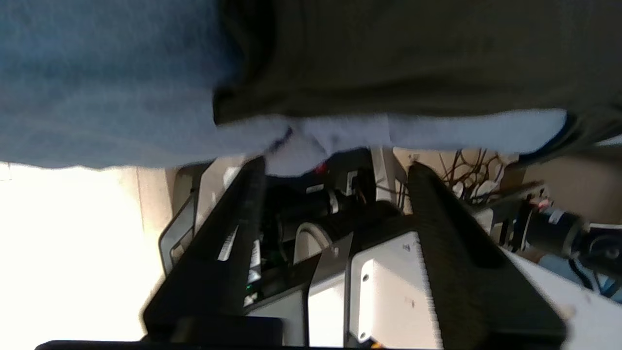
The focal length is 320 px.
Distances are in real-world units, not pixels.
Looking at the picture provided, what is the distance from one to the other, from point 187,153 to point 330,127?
83mm

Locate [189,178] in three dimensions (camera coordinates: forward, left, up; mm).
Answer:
(520, 201, 1)

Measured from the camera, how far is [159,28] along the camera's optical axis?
0.426 feet

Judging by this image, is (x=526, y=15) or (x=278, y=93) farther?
(x=526, y=15)

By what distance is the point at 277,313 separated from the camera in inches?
12.99

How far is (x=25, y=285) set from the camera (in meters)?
0.612

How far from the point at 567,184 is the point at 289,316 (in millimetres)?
1328

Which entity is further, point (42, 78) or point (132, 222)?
point (132, 222)

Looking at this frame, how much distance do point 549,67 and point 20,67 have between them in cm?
37.6

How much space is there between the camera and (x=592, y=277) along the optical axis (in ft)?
1.635

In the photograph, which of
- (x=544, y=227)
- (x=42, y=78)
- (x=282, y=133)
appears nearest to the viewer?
(x=42, y=78)

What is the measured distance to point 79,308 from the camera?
687 millimetres

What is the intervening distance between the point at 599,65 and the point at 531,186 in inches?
11.30

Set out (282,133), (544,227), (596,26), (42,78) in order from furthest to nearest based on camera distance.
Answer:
1. (544,227)
2. (596,26)
3. (282,133)
4. (42,78)

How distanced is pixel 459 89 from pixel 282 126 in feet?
0.446

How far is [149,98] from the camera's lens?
139 millimetres

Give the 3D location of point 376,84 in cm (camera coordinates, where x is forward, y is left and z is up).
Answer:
(17.3, -3.5, 5.2)

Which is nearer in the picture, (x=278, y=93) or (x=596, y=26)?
(x=278, y=93)

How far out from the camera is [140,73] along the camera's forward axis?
5.24 inches

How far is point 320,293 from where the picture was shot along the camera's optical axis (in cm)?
34.7

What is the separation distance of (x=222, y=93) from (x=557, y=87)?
343mm

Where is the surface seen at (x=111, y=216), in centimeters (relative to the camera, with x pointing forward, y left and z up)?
(65.0, 41.5, -7.7)

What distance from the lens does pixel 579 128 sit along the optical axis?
40.1cm
